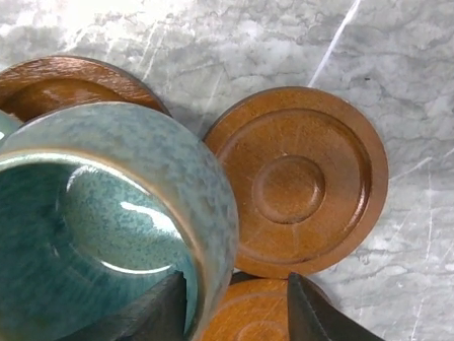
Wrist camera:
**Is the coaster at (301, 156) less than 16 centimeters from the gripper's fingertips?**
yep

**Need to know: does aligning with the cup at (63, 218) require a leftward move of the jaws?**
yep

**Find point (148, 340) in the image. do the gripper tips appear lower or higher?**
Higher.

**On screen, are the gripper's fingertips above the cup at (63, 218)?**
Nope.

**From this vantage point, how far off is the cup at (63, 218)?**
Roughly 18.8 centimeters.

